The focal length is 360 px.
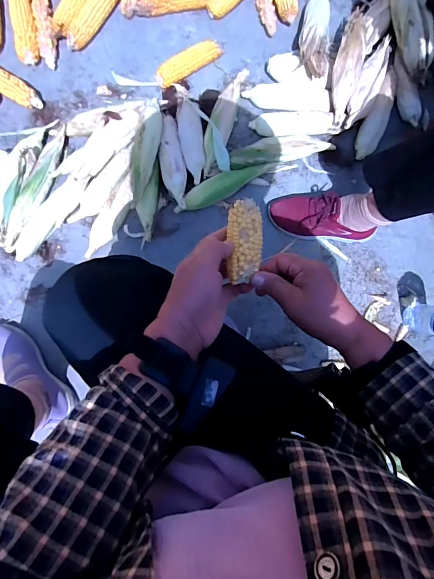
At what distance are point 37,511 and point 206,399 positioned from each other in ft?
0.481

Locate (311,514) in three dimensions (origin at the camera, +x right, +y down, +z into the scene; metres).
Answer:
(0.057, 0.135, 0.222)

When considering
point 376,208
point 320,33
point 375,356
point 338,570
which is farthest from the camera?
point 320,33

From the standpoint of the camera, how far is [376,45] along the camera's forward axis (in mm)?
773

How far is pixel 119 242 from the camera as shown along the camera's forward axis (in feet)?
2.648

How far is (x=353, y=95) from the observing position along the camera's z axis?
73.3 centimetres

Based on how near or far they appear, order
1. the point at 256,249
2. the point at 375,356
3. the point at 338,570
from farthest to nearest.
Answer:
the point at 256,249
the point at 375,356
the point at 338,570

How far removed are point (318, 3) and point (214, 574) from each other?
0.990 metres

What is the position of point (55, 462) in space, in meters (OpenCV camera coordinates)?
(-0.120, 0.128, 0.279)

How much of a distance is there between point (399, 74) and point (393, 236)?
1.213ft

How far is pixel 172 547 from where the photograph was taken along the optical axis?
0.801 feet

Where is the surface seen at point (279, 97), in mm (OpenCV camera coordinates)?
(145, -445, 790)

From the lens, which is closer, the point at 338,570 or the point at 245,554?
the point at 338,570

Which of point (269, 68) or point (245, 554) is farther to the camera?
point (269, 68)

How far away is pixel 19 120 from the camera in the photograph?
855mm

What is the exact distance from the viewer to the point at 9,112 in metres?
0.852

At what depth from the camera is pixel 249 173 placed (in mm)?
767

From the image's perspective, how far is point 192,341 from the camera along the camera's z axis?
14.07 inches

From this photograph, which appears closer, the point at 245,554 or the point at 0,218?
the point at 245,554

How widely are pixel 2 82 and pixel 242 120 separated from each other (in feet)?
1.832

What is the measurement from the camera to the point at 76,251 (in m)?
0.820

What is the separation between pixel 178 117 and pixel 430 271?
66.9cm

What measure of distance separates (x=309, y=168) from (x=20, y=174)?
25.10 inches
